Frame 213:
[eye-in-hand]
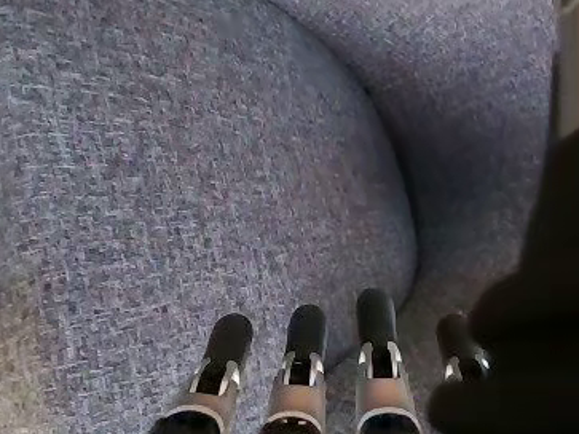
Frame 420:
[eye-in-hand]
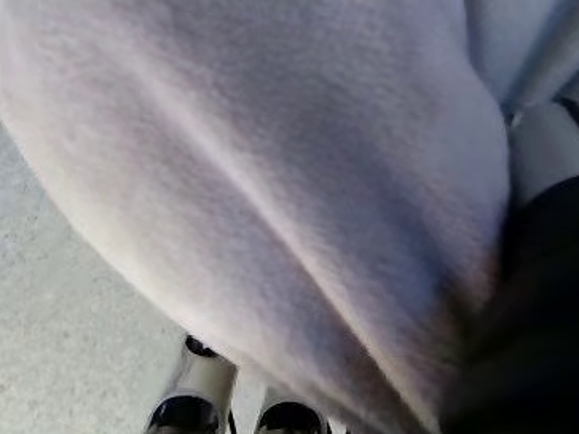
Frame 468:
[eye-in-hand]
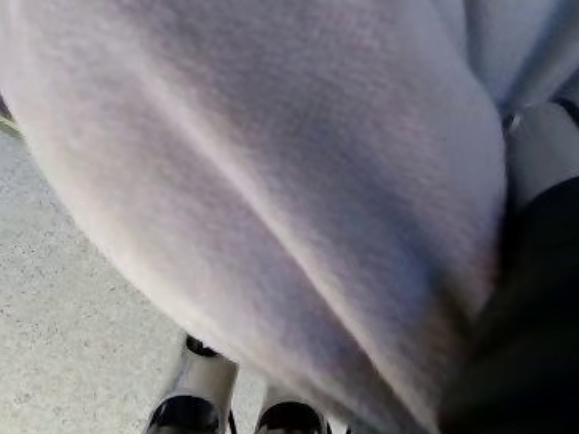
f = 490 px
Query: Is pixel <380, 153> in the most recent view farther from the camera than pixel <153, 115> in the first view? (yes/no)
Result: No
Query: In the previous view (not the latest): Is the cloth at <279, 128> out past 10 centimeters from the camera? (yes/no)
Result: No
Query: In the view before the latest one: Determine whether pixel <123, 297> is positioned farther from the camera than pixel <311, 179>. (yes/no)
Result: Yes
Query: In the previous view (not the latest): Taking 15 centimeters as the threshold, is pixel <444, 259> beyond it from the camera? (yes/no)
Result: No
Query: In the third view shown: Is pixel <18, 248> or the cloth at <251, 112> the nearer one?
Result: The cloth at <251, 112>
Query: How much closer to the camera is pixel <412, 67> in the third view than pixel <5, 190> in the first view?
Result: 31.5 centimeters
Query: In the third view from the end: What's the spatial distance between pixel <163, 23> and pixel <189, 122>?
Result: Approximately 10.6 centimeters
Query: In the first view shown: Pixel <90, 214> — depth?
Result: Approximately 38.3 centimeters
